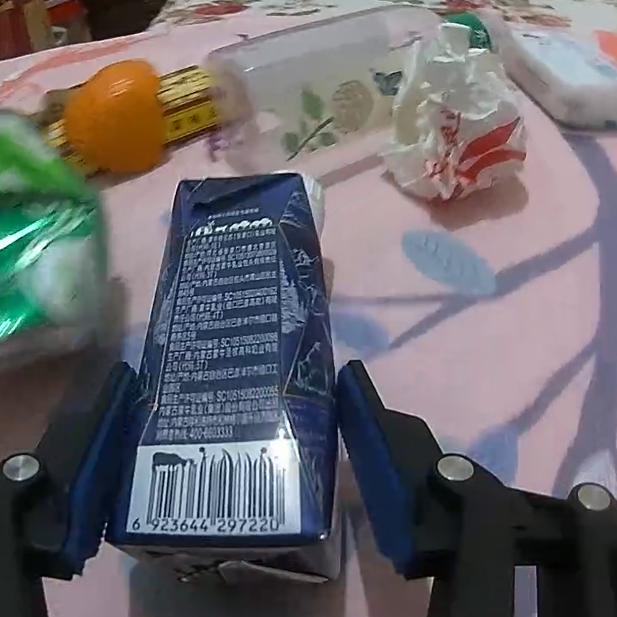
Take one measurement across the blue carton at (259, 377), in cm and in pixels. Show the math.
Actual size ≈ 4.5 cm
Edge pixels: (138, 377), (334, 377)
Size in pixels = 334 - 138 = 196 px
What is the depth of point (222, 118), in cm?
25.5
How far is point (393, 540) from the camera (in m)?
0.071
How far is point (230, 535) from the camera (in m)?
0.079
